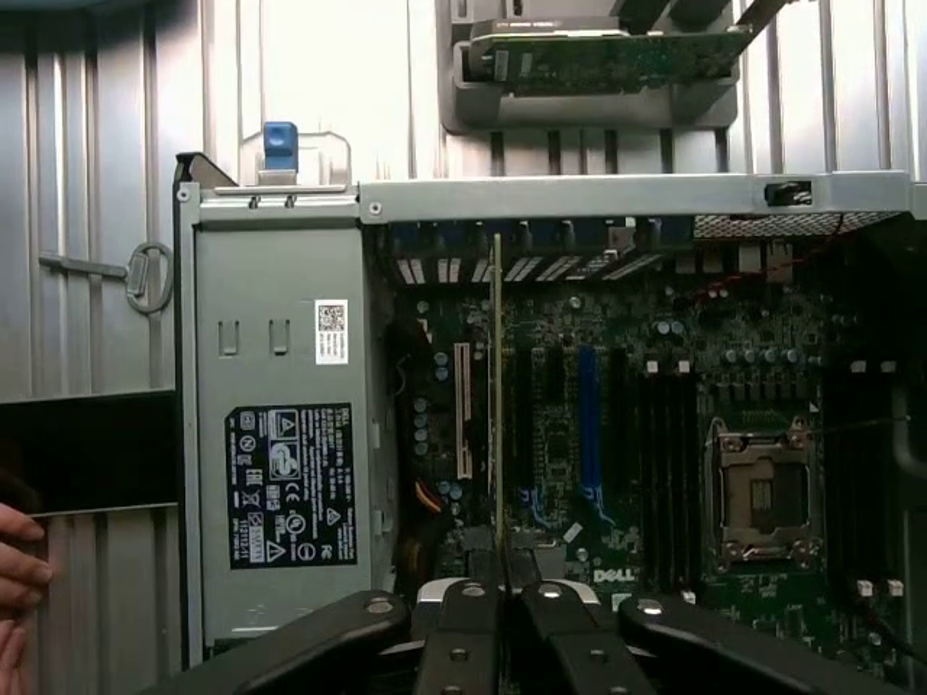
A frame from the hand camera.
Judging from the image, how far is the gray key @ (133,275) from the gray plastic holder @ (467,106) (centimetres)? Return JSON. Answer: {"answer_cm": 25}
